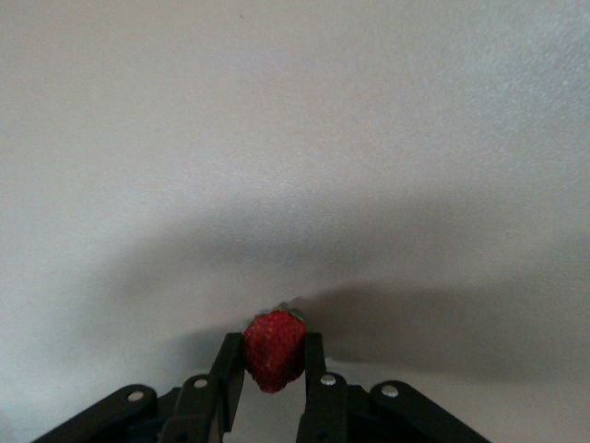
What's the range from the camera to the spot at (x=445, y=382), in cm? Just the number. -> 14.9
Can you estimate how far the spot at (x=122, y=266) is from the spot at (x=378, y=197), in cm? Just the number. -> 14.7
Give a pixel on a seeded strawberry, and its distance along the optical axis in cm. (Use "not visible" if it's out of view.) -> (x=272, y=352), 14.3cm
How far is the tape from where the picture was taken, in cm? Just the number. (Use "not visible" if it's out of view.) -> not visible
